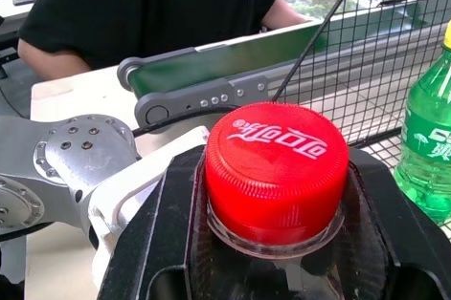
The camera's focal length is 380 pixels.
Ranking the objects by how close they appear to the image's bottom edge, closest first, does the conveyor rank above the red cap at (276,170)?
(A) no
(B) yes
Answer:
A
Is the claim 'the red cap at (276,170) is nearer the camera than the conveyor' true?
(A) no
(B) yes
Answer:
B
